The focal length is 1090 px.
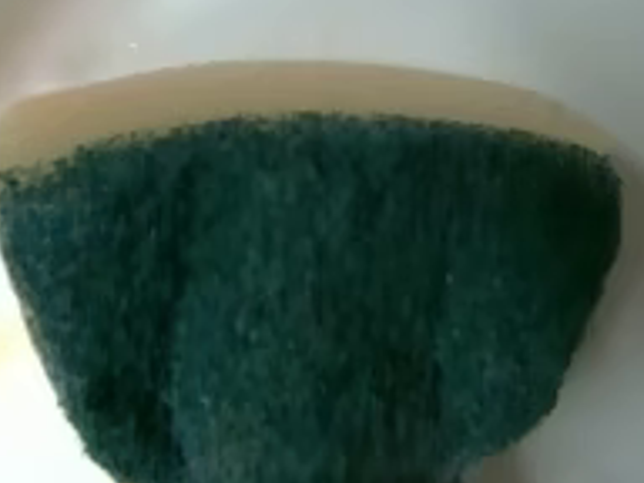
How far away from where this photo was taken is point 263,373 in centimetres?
9.4

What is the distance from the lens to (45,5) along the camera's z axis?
0.354ft

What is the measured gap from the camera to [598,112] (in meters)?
0.117

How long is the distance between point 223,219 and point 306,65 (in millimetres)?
27

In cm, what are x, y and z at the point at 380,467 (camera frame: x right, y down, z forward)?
(0.5, 1.9, 9.3)

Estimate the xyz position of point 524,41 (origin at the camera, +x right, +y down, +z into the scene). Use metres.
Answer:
(0.021, -0.021, 0.115)

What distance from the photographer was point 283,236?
0.301 feet

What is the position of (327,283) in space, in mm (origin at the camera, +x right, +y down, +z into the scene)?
(0, 3, 92)

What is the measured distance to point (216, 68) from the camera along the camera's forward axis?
0.113 m

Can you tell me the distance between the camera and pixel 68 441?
0.393ft

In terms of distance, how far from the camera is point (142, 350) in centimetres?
9.7

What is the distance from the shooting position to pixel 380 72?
0.114 m

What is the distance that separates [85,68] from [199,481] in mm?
44

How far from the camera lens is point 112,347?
9.8cm
